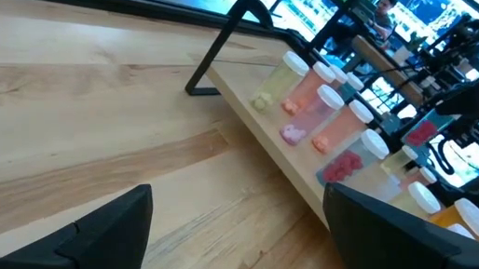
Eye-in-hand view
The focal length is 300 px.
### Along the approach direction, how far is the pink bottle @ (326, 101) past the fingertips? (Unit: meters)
0.169 m

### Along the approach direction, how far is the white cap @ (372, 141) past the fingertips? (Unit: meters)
0.141 m

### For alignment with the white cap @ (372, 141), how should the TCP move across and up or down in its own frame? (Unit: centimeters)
Right: 12.4 cm, down: 2.7 cm

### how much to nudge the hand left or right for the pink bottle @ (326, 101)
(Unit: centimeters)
Right: 9.2 cm

